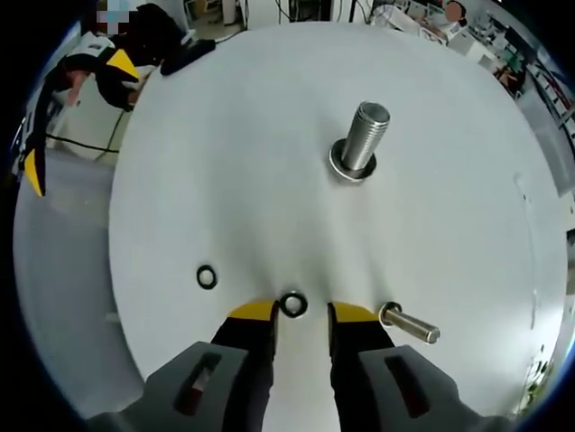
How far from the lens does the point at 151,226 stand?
145 millimetres

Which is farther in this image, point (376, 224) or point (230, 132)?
point (230, 132)

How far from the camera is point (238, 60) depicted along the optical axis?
203mm

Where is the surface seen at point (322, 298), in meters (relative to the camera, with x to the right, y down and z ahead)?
(0.024, 0.056, 0.120)

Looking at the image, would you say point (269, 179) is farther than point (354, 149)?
Yes

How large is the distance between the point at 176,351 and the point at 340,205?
18.4 centimetres

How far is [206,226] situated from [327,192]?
0.315 ft

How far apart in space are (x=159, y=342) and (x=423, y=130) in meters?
0.333

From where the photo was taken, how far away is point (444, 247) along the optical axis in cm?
12.0

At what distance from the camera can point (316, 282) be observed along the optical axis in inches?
4.87

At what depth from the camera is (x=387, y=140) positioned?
149mm

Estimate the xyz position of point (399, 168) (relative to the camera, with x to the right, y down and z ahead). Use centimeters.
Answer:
(9.5, -4.1, 14.1)

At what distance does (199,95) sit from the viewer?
186 mm

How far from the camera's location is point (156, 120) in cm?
18.4

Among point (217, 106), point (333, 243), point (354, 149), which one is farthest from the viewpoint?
point (217, 106)

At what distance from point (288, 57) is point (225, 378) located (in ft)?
1.004

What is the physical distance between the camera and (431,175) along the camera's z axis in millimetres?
137

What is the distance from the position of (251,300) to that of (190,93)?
251mm

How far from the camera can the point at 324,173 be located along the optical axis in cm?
14.4

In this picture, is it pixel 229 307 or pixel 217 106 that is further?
pixel 217 106

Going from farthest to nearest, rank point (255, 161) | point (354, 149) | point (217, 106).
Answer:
1. point (217, 106)
2. point (255, 161)
3. point (354, 149)

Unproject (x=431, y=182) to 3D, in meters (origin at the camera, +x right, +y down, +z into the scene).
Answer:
(0.128, -0.031, 0.136)

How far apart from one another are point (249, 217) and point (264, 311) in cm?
7.1
